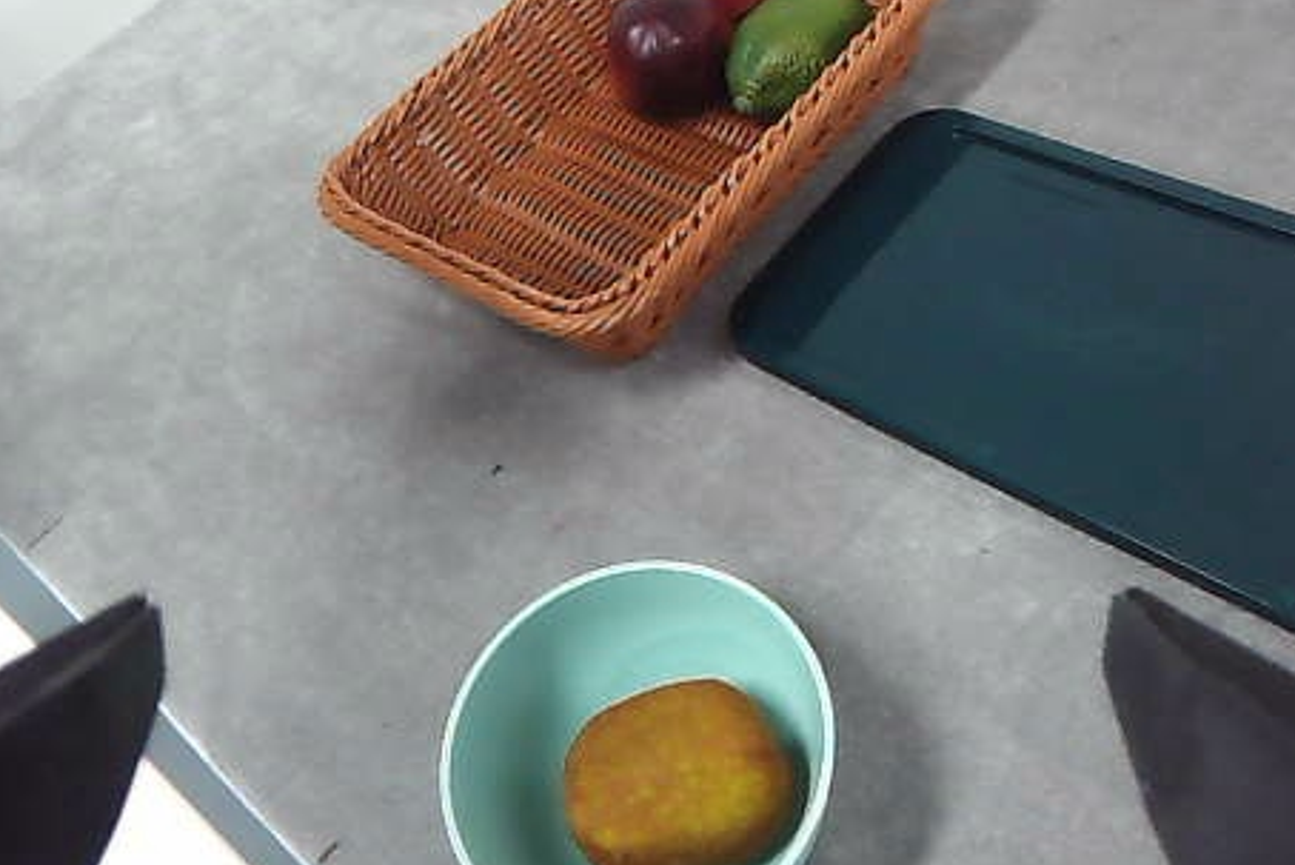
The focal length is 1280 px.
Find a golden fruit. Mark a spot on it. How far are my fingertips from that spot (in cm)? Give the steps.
Where the fingertips would meet: pixel (643, 634), depth ≈ 12.3 cm
Golden fruit: pixel (683, 783), depth ≈ 38.4 cm
Forward = object depth − fingertip depth = 38.4 − 12.3 = 26.1 cm
Right of the fingertips ≈ 1.4 cm
Down from the fingertips ≈ 10.7 cm
Straight-line distance = √(forward² + right² + down²) = √(26.1² + 1.4² + 10.7²) = 28.2 cm
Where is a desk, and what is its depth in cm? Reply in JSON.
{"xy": [243, 361], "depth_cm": 61.3}
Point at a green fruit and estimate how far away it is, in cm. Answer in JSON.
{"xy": [797, 38], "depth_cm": 56.9}
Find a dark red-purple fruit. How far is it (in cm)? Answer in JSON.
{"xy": [668, 44], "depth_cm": 58.7}
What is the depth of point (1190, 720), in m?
0.105
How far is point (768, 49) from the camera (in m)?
0.571
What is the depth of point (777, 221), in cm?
58.3
